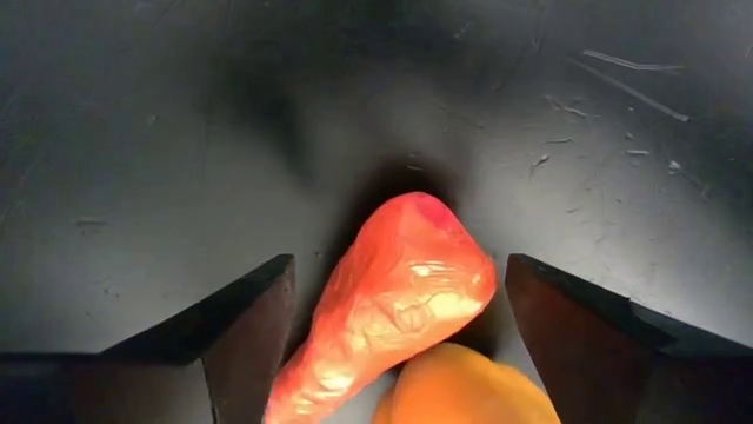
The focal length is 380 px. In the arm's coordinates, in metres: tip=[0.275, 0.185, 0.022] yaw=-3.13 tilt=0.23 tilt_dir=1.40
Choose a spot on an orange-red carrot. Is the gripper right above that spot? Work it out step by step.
Orange-red carrot: pixel (394, 299)
Going straight down, the gripper lands at: (411, 274)
Error right in the image: about -0.005 m
Error up in the image: about -0.001 m
Image right, in the arm's axes = (cos(yaw), sin(yaw)) = (cos(-3.13), sin(-3.13)) = (-1.000, -0.012)
Image up, in the arm's axes = (-sin(yaw), cos(yaw)) = (0.012, -1.000)
Move = error right * image right + error up * image up = -0.005 * (-1.000, -0.012) + (-0.001) * (0.012, -1.000) = (0.005, 0.001) m
Goal = tip + move = (0.275, 0.185) + (0.005, 0.001) = (0.280, 0.186) m
Distance to move = sqrt(0.005^2 + 0.001^2) = 0.005 m
Lined up (within 0.02 m)? 0.005 < 0.02, so yes
